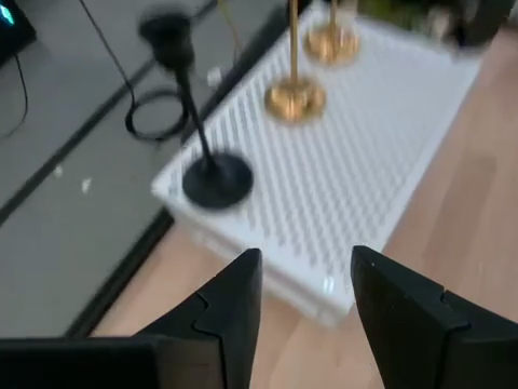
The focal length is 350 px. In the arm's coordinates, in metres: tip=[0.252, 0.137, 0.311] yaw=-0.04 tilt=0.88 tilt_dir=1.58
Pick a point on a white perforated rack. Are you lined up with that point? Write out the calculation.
White perforated rack: at (340, 165)
Spot straight below the gripper: (296, 362)
Offset right in the picture ≈ 0.047 m
Offset up in the picture ≈ 0.161 m
Picture right, in the arm's axes = (cos(yaw), sin(yaw)) = (cos(-0.04), sin(-0.04)) = (0.999, -0.040)
Picture up, in the arm's axes = (-sin(yaw), cos(yaw)) = (0.040, 0.999)
Move = offset right · picture right + offset up · picture up = 0.047 · (0.999, -0.040) + 0.161 · (0.040, 0.999) = (0.053, 0.159) m
New position = tip + move = (0.252, 0.137) + (0.053, 0.159) = (0.305, 0.296) m
Distance to move = √(0.053² + 0.159²) = 0.168 m
Lined up (within 0.02 m)? 0.168 ≥ 0.02, so no
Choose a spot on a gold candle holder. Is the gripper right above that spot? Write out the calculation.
Gold candle holder: at (330, 41)
Spot straight below the gripper: (296, 362)
Offset right in the picture ≈ 0.050 m
Offset up in the picture ≈ 0.324 m
Picture right, in the arm's axes = (cos(yaw), sin(yaw)) = (cos(-0.04), sin(-0.04)) = (0.999, -0.040)
Picture up, in the arm's axes = (-sin(yaw), cos(yaw)) = (0.040, 0.999)
Move = offset right · picture right + offset up · picture up = 0.050 · (0.999, -0.040) + 0.324 · (0.040, 0.999) = (0.063, 0.322) m
New position = tip + move = (0.252, 0.137) + (0.063, 0.322) = (0.315, 0.459) m
Distance to move = √(0.063² + 0.322²) = 0.328 m
Lined up (within 0.02 m)? 0.328 ≥ 0.02, so no
